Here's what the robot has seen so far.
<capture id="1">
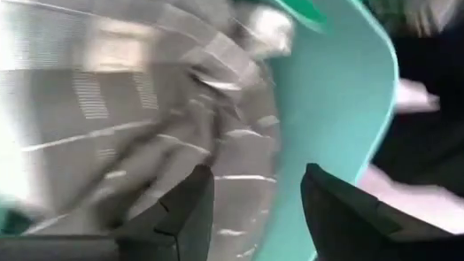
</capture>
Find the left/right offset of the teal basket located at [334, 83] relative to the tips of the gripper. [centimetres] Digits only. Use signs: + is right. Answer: 6.3
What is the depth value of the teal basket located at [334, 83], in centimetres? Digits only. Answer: 20.3
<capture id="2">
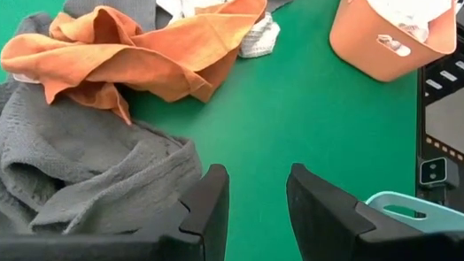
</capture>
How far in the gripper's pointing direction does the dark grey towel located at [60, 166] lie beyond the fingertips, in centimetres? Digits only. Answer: 12.0
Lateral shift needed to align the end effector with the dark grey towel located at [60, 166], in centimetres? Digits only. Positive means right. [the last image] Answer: -15.5
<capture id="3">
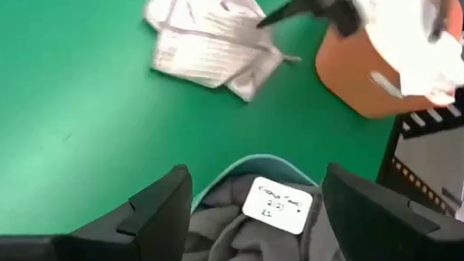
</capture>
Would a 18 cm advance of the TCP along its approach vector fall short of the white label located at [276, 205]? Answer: no
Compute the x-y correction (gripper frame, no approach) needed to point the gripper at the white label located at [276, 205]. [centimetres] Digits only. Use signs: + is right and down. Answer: (2.9, 8.8)
